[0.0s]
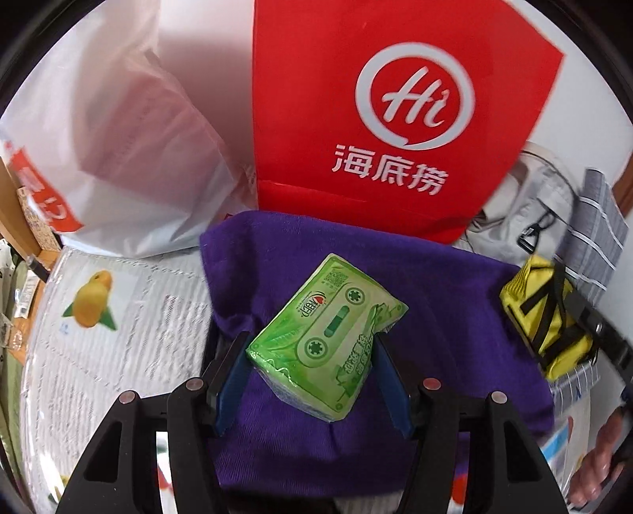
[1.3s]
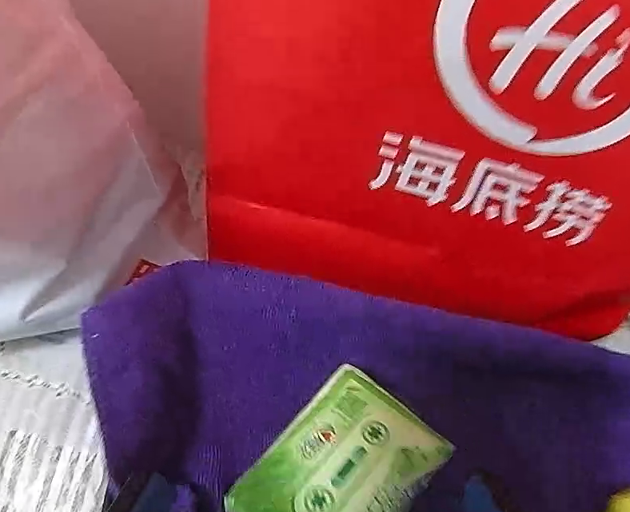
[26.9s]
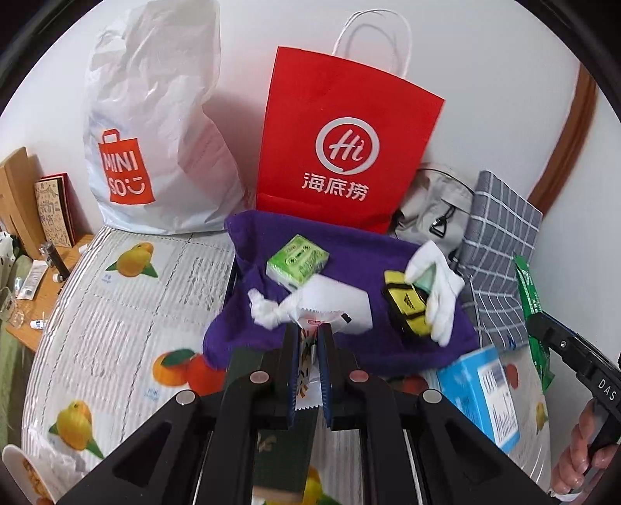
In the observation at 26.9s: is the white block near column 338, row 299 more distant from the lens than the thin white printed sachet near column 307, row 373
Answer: yes
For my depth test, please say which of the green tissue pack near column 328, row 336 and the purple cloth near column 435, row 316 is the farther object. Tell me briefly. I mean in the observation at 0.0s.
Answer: Probably the purple cloth.
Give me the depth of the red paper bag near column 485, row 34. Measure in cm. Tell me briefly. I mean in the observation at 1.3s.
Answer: Close to 13.7 centimetres.
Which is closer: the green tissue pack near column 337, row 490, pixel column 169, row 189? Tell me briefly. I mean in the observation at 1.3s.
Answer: The green tissue pack near column 337, row 490, it seems.
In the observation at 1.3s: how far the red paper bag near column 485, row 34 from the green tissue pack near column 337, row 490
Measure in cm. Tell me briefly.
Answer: 15.5 centimetres
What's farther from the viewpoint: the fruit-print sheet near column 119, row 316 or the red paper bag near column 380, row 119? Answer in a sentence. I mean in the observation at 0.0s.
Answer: I think the fruit-print sheet.
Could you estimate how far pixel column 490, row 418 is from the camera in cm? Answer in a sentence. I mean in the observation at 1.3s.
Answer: The depth is 20.7 centimetres.
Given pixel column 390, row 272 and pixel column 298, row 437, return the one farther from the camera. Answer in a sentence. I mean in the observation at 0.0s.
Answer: The more distant is pixel column 390, row 272.
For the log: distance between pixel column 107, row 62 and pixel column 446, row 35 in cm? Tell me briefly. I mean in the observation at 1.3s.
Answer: approx 12.6 centimetres
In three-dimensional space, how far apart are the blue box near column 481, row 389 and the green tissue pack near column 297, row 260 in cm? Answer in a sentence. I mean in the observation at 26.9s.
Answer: They're about 28.3 centimetres apart.
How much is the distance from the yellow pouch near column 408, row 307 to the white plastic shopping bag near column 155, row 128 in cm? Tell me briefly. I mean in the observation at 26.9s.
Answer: 37.0 centimetres
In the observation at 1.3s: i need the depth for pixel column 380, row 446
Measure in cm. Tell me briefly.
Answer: Somewhere near 16.0 centimetres.
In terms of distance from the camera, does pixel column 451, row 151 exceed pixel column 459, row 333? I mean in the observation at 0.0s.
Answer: no
